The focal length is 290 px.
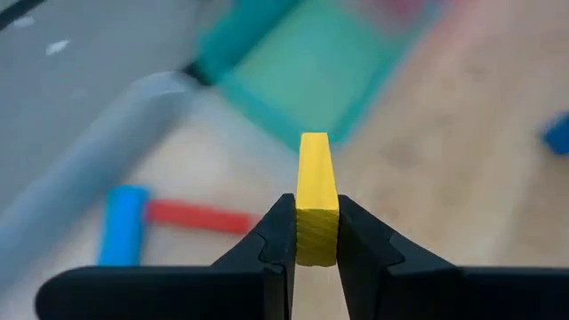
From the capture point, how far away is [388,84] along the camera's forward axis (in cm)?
29.0

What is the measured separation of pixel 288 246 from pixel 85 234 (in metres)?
0.210

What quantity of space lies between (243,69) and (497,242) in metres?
0.283

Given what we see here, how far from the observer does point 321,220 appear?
0.296 ft

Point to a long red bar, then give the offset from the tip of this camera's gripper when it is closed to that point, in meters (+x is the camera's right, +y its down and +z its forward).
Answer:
(196, 216), offset (-0.080, 0.023, 0.114)

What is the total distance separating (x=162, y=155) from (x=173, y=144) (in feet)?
0.042

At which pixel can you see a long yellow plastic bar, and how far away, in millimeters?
(316,197), 95 millimeters

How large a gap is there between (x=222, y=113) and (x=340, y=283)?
0.174m

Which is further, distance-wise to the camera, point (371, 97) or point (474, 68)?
point (474, 68)

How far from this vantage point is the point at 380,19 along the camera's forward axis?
31.0cm

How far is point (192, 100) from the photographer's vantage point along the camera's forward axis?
0.233 metres

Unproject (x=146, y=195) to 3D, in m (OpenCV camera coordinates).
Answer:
(-0.106, 0.024, 0.217)

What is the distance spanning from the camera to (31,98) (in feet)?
0.769

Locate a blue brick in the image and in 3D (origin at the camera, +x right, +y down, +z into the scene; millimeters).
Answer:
(120, 233), at (-118, 50, 202)

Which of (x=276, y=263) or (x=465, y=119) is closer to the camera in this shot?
(x=276, y=263)

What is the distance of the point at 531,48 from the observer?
13.09 inches

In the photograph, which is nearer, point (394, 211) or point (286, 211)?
point (286, 211)

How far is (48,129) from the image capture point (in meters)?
0.230

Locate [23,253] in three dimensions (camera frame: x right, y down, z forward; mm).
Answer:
(-167, 58, 181)

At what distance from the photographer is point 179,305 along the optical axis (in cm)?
3.6
